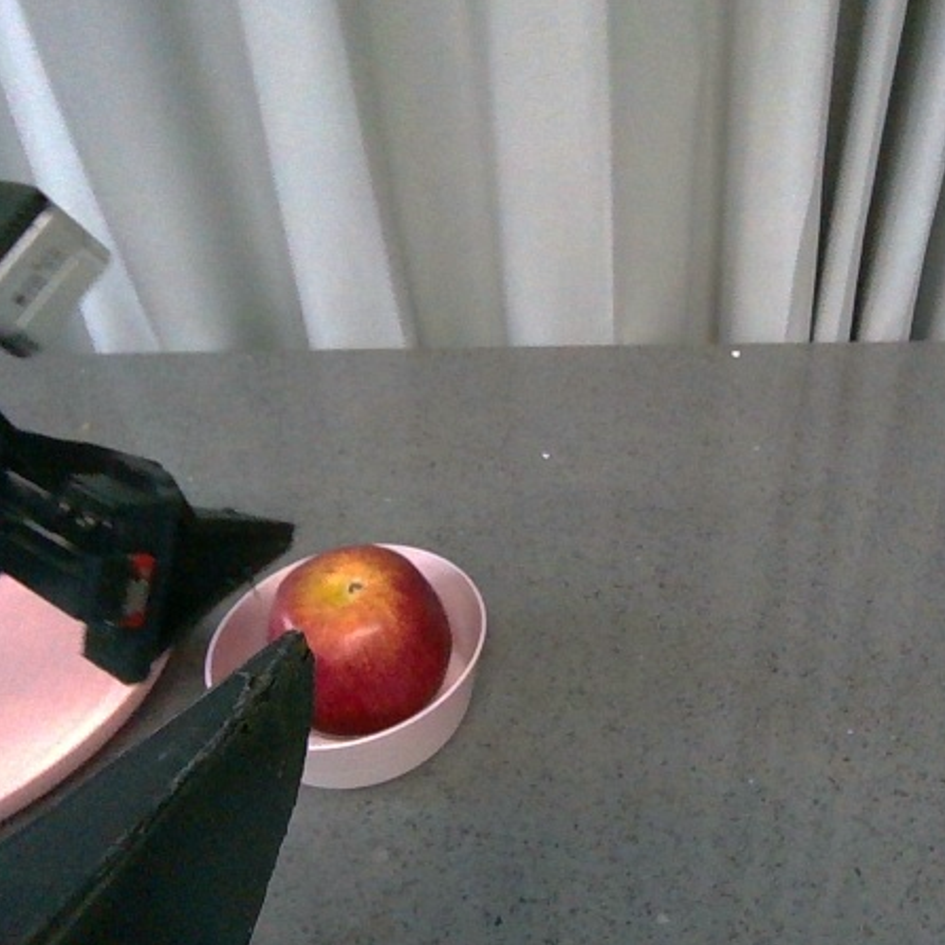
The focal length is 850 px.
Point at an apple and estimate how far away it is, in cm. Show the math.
Pixel: (368, 614)
Opposite edges: (321, 554), (405, 720)
Size in pixels = √((405 - 321)² + (720 - 554)²) = 186 px
Actual size ≈ 8.0 cm
Distance = focal length · actual size / size in pixels = 850 · 8.0 / 186 = 36.6 cm
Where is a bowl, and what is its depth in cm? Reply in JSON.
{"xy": [377, 757], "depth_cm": 34.1}
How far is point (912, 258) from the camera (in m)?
0.66
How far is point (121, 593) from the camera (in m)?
0.30
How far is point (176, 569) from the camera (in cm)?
31.5
